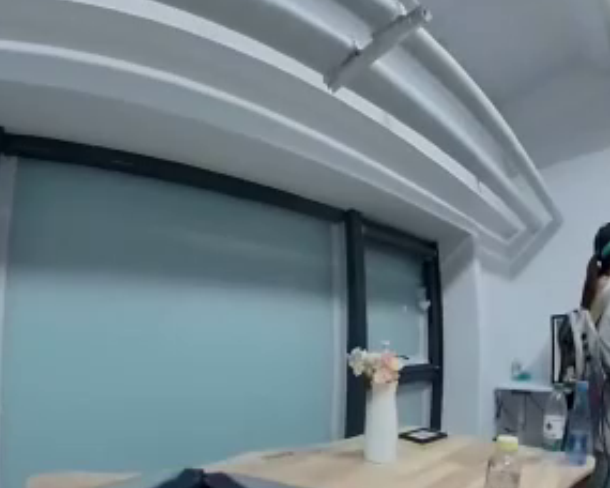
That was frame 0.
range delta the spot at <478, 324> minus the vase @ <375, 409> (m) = 1.21
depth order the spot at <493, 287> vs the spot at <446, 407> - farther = spot at <493, 287>
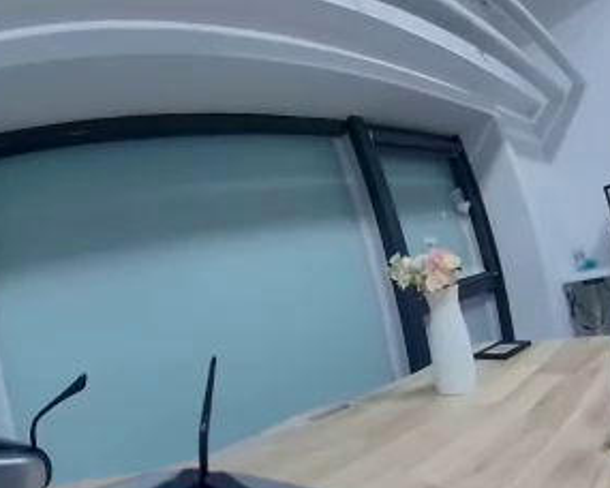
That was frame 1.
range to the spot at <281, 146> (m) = 1.40
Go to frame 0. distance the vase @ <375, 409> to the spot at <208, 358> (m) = 0.65
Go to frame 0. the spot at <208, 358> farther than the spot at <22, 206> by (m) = 0.33
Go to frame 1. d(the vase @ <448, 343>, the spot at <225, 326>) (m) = 0.68
